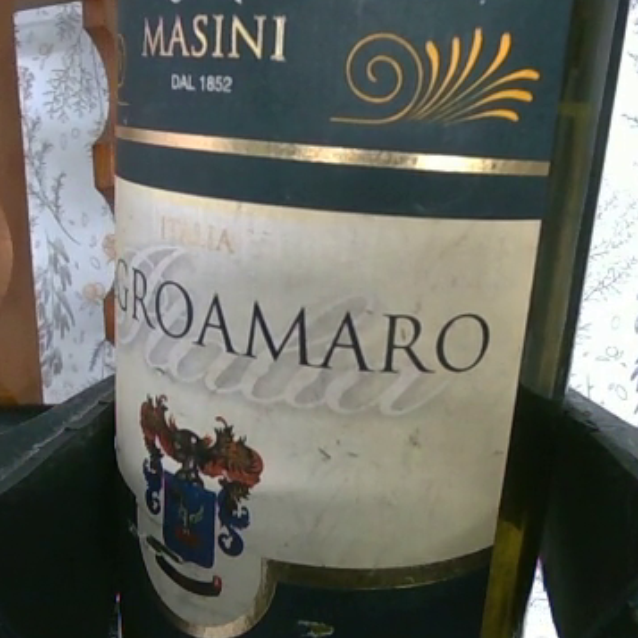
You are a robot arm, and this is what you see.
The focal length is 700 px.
Query: Give me the side offset to the bottle at pixel x=369, y=50, measured from the fingertips. Reply in plain English.
Result: My estimate is 0.5 centimetres right.
Query: Range to the bottle at pixel x=369, y=50? Reply in plain English.
Result: That's 7.5 centimetres.
